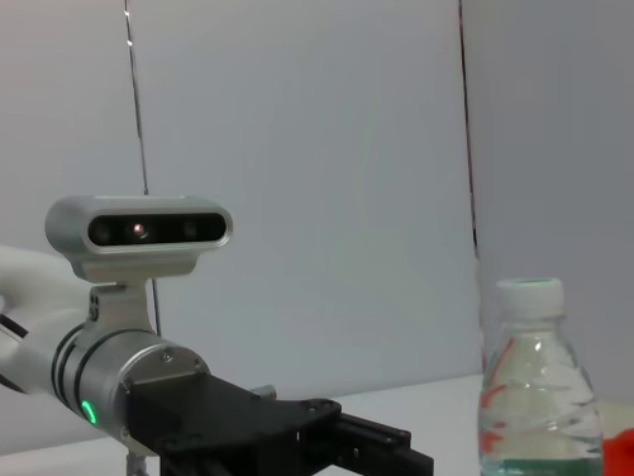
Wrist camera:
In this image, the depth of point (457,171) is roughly 96.0 centimetres.
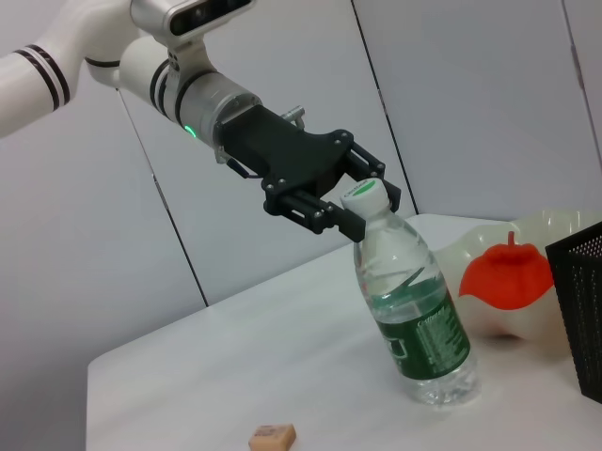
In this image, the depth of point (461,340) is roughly 41.9 centimetres.
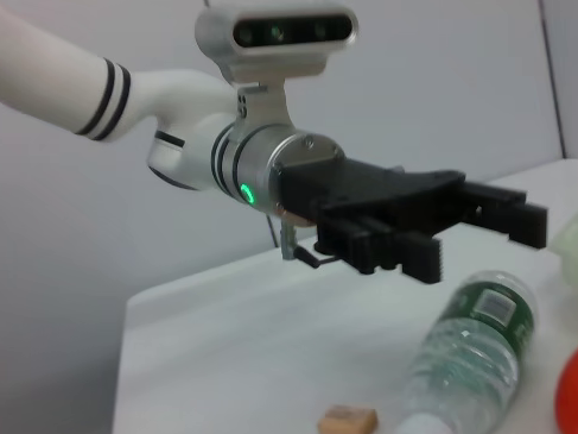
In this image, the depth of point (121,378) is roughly 63.8 centimetres.
